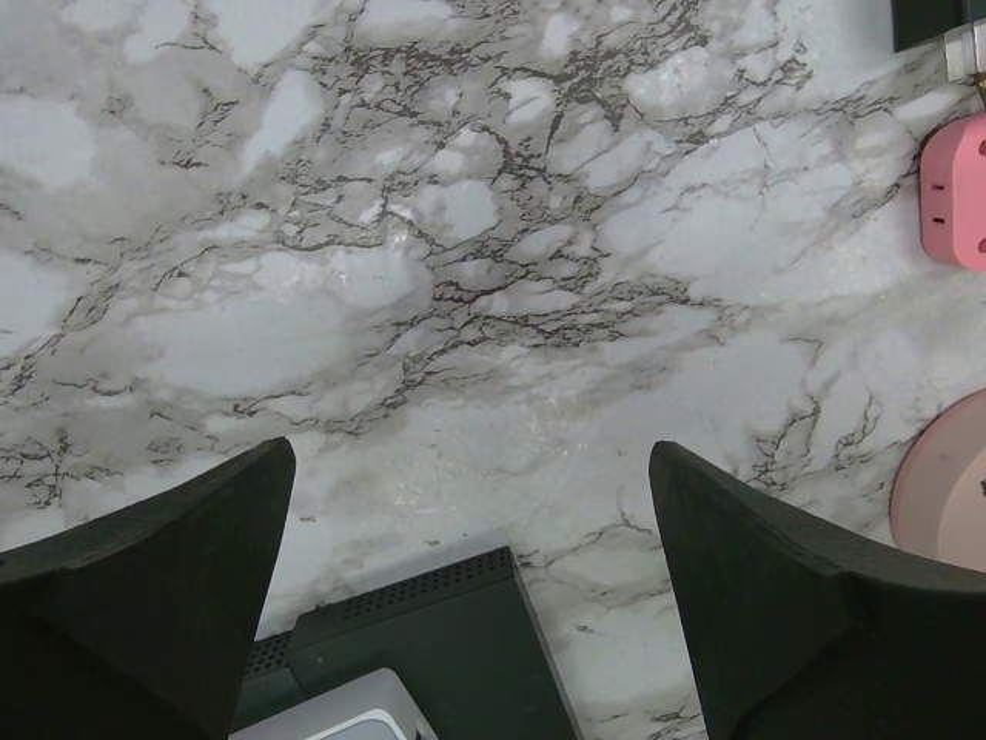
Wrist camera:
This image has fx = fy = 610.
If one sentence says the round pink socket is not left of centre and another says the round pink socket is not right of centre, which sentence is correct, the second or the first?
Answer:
the first
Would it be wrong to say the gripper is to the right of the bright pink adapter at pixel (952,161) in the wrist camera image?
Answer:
yes
